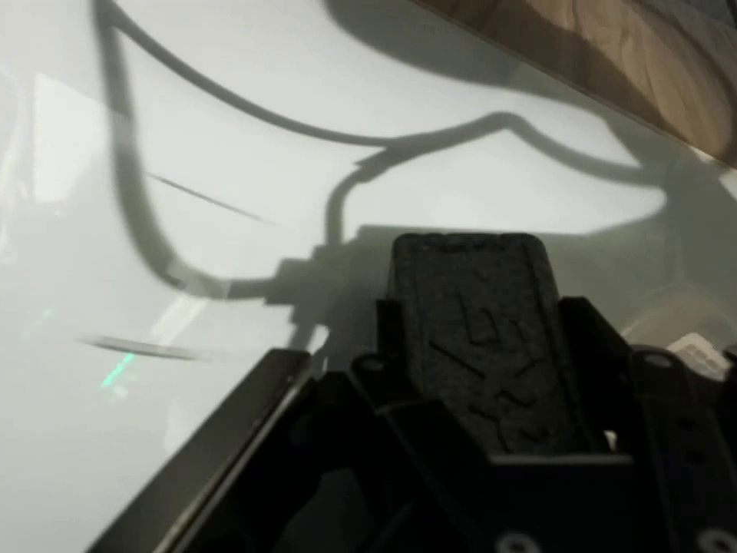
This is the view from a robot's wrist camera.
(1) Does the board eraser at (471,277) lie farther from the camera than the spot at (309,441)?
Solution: yes
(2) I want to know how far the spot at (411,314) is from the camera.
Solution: 15.7 centimetres
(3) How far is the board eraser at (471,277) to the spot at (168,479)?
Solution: 10.5 centimetres
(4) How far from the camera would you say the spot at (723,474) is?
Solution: 8.3 centimetres
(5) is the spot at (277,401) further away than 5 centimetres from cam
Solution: yes
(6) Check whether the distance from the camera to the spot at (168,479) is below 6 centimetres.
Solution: no
